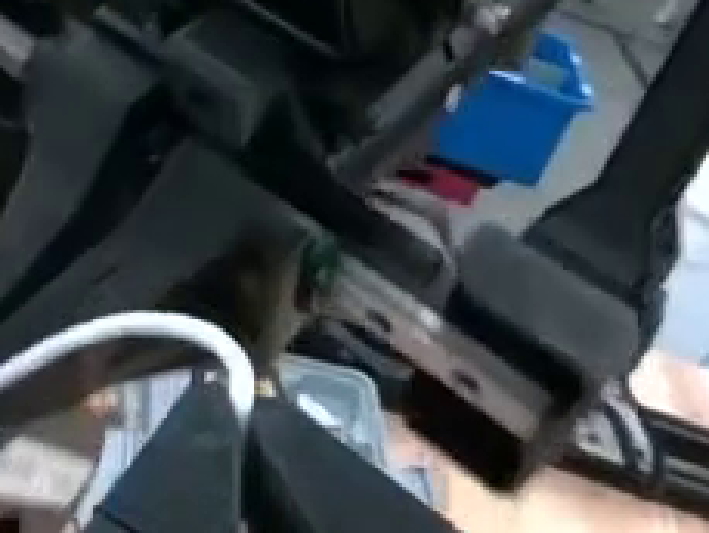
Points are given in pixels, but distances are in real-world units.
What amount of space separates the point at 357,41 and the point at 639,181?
1.383 feet

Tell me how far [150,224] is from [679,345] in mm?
1769

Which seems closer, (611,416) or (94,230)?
(94,230)

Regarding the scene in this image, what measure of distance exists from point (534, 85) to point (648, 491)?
1.386 meters

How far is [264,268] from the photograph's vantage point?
7.47 inches

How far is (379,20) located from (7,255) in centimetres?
8.2

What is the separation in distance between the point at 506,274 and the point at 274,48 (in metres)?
0.063

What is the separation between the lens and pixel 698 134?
0.570 m

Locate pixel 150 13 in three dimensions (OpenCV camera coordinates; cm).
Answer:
(-4.2, -5.2, 20.4)

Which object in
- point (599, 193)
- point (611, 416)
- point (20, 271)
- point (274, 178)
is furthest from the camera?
point (611, 416)

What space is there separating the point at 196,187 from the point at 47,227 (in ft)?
0.098

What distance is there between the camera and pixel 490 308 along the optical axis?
194 millimetres

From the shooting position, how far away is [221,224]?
183mm

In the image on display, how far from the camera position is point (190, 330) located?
0.181 meters

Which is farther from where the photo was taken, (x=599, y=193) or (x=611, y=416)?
(x=611, y=416)

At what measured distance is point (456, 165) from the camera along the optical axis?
205.3 cm

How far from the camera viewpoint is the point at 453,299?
0.197 metres

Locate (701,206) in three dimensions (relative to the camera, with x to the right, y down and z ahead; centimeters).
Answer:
(51.4, -9.3, 166.6)

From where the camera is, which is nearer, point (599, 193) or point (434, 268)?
point (434, 268)

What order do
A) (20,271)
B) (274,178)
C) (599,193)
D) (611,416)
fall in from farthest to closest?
1. (611,416)
2. (599,193)
3. (274,178)
4. (20,271)

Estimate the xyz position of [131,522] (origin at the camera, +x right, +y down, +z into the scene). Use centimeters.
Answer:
(-1.6, 1.9, 7.2)

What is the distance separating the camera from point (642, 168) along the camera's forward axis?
1.905ft

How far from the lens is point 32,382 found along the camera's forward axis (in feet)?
0.564
